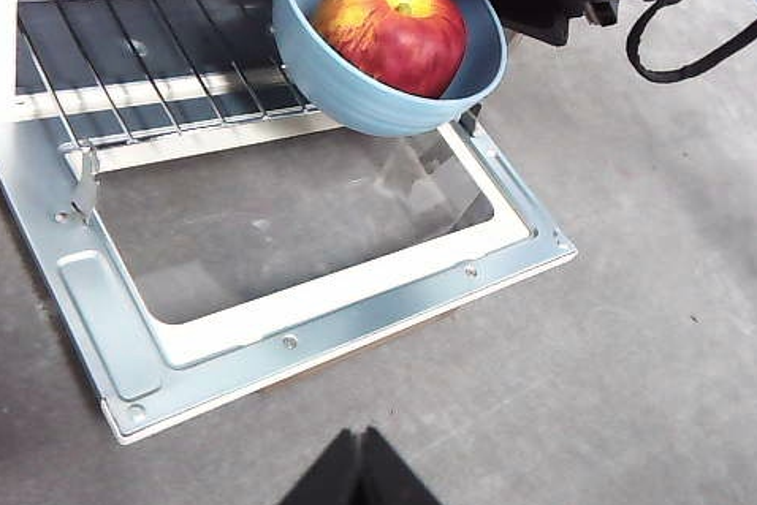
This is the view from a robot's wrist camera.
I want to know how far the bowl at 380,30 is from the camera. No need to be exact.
340 mm.
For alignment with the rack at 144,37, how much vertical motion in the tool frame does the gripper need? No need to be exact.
54 mm up.
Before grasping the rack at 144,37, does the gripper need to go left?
Yes.
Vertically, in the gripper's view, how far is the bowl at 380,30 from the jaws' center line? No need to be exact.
60 mm up.
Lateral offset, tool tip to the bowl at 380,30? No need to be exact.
9 mm to the right.
